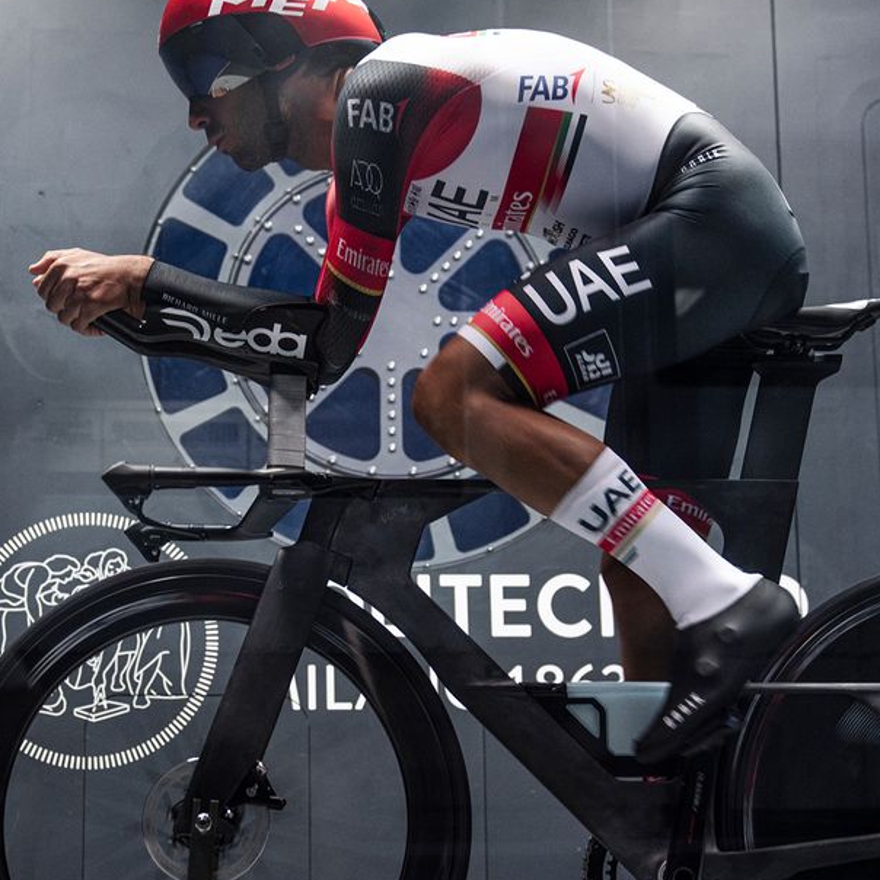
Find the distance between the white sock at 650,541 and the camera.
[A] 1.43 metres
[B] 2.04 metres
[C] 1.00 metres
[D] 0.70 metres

B

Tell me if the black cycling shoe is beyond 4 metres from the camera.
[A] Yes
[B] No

B

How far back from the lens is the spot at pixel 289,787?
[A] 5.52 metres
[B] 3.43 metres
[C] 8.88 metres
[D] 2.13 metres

D

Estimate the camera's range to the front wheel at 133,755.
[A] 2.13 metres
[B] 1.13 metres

A

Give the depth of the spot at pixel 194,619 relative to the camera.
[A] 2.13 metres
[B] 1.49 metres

A

